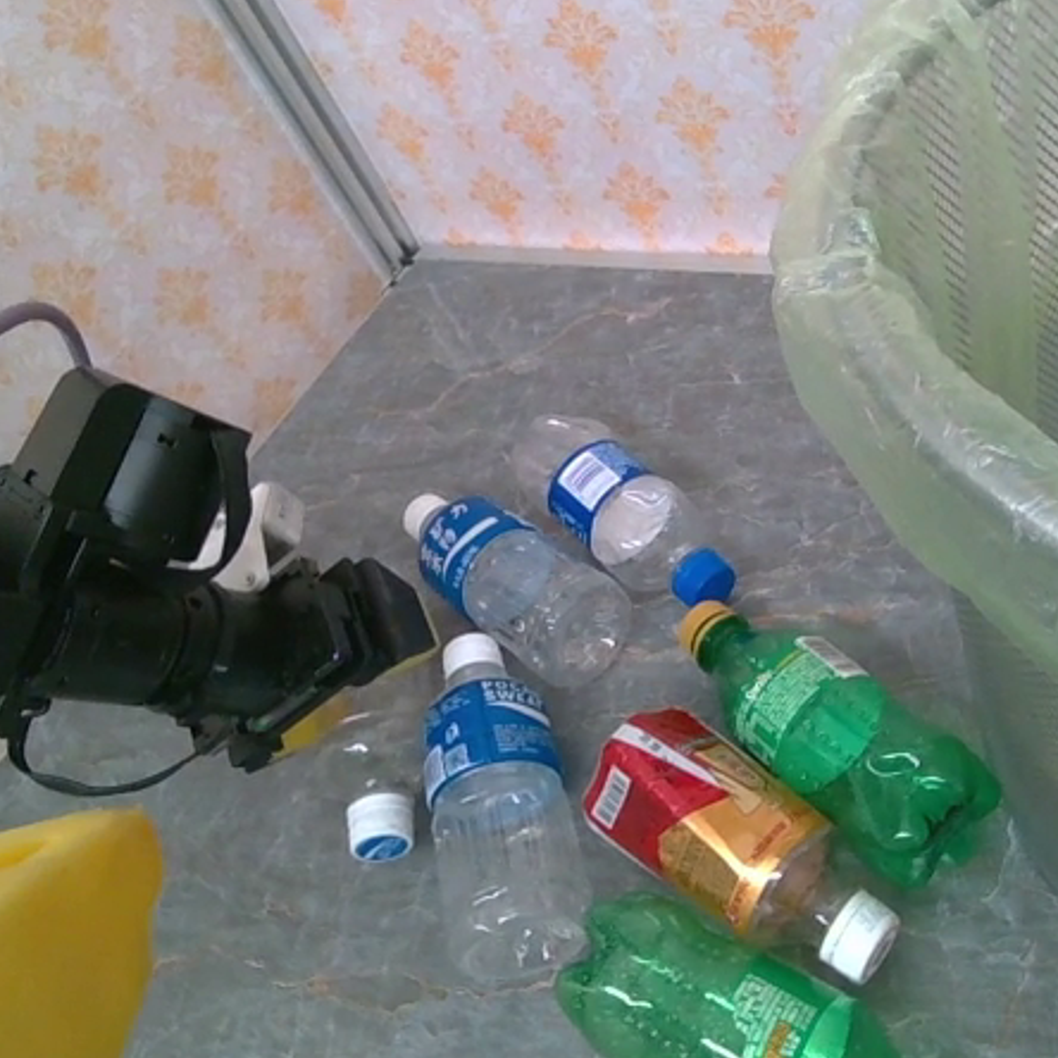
> If you average the pixel positions of the green bottle near (897, 782) and the Pocari Sweat bottle near (515, 894), is the result to the left or right of the green bottle near (897, 782)?
Left
> Going to the green bottle near (897, 782) after the Pocari Sweat bottle near (515, 894), would the gripper head right or left?
Right
